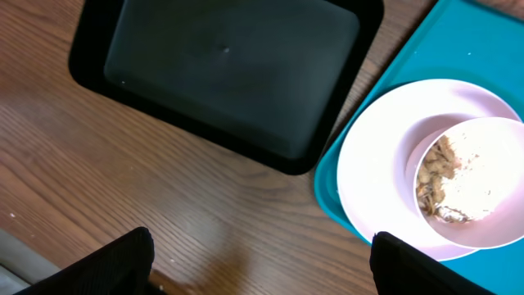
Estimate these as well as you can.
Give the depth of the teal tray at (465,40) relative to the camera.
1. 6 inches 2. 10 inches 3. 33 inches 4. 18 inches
2
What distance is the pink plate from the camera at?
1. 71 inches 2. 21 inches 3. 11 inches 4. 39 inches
3
